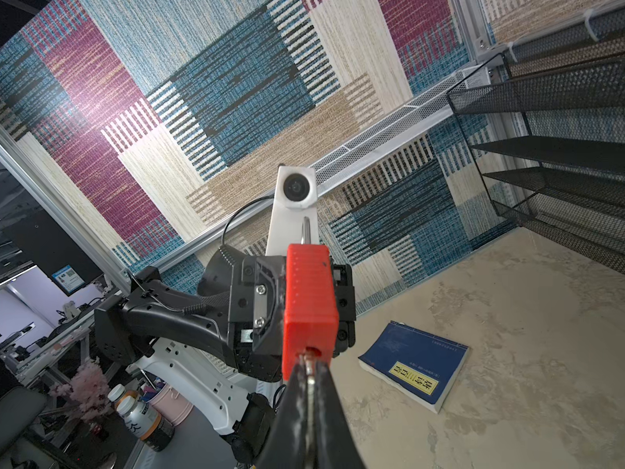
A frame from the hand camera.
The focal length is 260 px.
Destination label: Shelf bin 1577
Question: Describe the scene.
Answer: A robot arm and a bright red block-like object are seen close up, above a beige marbled surface with a blue book on it. Behind them is a partition with a patchwork pattern in blue, maroon and cream, and a black mesh rack stands on the right. A cluttered work area with a bottle is visible at the lower left.

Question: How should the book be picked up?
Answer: Grip it by its edges, keeping it closed.

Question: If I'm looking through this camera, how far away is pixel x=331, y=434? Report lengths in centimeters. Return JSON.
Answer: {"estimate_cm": 6}

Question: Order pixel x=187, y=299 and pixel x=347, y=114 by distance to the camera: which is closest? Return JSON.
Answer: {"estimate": "pixel x=187, y=299"}

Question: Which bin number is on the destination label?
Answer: Bin 1577

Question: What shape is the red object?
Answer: It is a rectangular block.

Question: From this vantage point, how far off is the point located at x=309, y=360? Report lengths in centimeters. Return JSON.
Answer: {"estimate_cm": 9}

